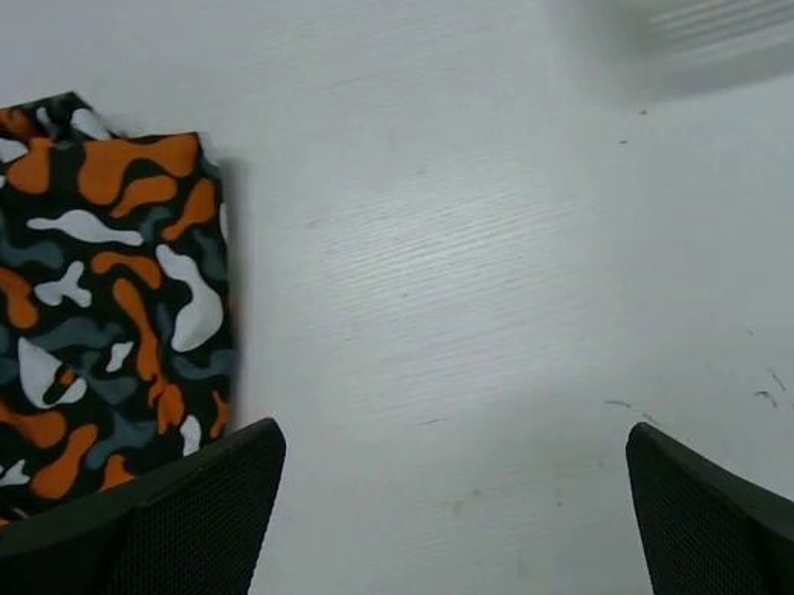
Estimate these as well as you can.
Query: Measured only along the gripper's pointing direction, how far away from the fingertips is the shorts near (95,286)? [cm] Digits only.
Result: 18.4
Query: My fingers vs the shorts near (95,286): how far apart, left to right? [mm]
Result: left 227
